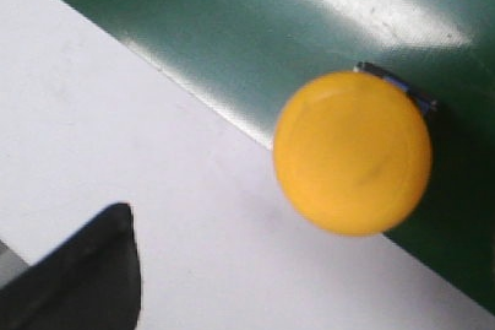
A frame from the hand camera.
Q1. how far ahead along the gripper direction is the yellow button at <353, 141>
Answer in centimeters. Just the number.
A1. 2

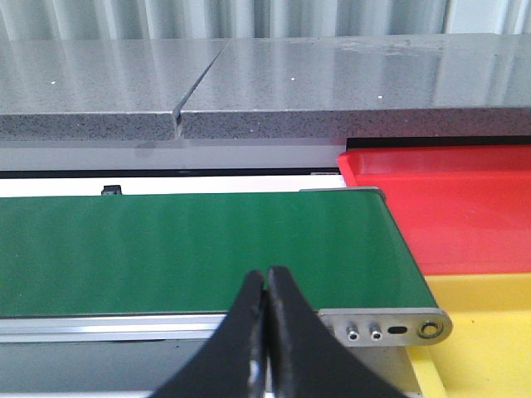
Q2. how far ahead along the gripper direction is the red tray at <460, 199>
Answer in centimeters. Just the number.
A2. 37

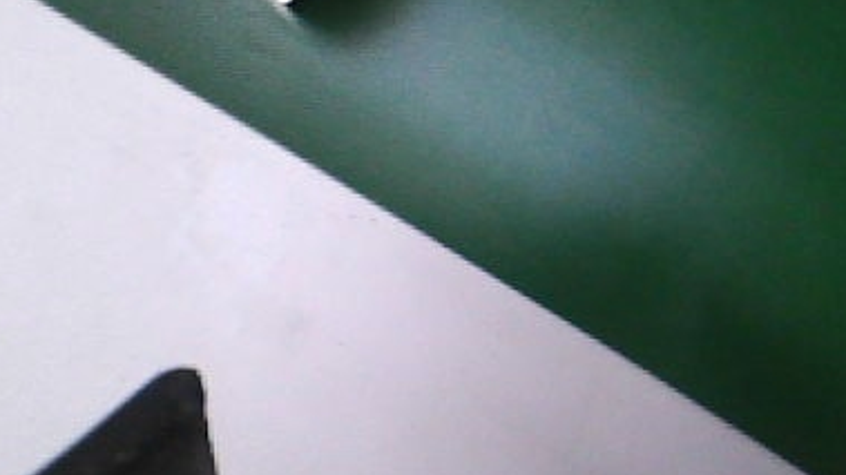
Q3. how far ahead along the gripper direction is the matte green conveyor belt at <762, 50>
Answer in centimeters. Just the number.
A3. 14

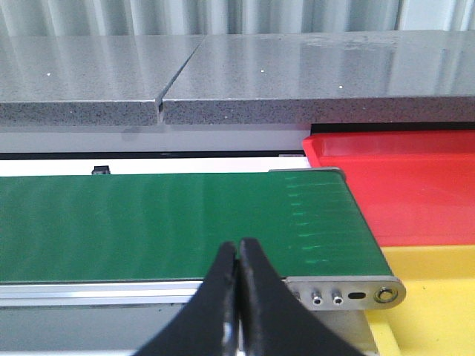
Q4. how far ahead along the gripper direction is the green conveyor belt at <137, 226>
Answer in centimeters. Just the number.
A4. 17

